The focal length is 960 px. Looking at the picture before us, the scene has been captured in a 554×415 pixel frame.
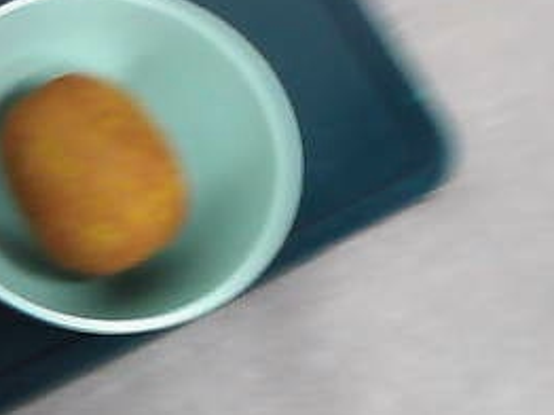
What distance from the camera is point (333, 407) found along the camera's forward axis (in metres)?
0.357

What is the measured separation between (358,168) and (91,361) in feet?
0.437

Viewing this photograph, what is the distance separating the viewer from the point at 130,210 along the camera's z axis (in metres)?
0.321

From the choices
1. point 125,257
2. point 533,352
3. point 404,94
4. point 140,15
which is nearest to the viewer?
point 125,257

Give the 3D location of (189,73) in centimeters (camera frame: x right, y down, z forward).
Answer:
(-3.2, -4.9, 35.7)

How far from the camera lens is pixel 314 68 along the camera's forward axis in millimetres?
407

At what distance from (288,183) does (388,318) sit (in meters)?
0.081

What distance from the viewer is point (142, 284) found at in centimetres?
33.5

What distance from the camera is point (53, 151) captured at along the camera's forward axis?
1.054 ft

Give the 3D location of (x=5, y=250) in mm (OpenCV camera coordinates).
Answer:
(-96, 15, 340)

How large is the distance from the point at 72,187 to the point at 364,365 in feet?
0.429

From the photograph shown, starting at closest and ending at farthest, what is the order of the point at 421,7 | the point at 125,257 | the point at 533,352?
the point at 125,257 → the point at 533,352 → the point at 421,7

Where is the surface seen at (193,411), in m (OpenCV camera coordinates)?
(-0.030, 0.075, 0.346)

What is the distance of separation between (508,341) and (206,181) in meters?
0.138

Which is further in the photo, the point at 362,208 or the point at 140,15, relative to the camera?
the point at 362,208

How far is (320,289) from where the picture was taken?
37.6cm

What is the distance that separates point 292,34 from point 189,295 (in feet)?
0.487

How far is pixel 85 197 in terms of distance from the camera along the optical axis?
318 mm

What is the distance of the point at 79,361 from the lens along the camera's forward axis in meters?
0.342

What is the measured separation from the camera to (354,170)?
0.394m

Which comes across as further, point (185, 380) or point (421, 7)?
point (421, 7)

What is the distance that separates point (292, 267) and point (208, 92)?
76 millimetres

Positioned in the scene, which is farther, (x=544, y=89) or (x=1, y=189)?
(x=544, y=89)
